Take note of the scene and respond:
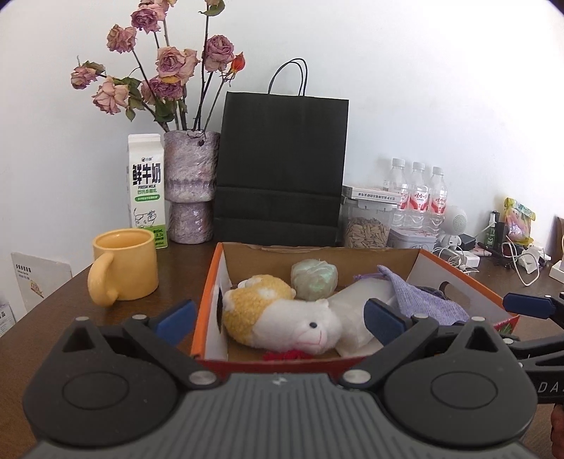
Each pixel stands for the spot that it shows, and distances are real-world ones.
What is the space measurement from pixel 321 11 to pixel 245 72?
0.892ft

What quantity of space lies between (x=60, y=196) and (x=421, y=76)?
1118 mm

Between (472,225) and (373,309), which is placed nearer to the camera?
(373,309)

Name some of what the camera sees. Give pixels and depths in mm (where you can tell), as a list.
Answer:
- table [53,325]
- yellow mug [123,265]: 289 mm
- plush toy [282,318]: 225 mm
- clear plastic packet [360,307]
- pale green ball [314,279]: 326 mm
- cardboard box [212,300]: 220 mm

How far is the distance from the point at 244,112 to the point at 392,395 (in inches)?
20.64

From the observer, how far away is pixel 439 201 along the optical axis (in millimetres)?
586

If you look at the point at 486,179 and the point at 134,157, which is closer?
the point at 134,157

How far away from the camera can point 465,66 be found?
0.52 m

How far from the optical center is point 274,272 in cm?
37.2

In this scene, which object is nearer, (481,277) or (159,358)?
(159,358)

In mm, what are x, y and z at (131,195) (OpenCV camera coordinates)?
(-282, -76, 438)

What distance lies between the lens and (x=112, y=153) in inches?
22.89

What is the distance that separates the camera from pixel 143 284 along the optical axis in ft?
1.04

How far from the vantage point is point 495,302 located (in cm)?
22.9

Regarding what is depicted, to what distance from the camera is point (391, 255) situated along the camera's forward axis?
1.286ft

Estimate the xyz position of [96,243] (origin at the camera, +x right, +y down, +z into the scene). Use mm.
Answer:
(-253, 11, 300)

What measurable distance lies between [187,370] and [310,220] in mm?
480

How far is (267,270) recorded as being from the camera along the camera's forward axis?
370mm
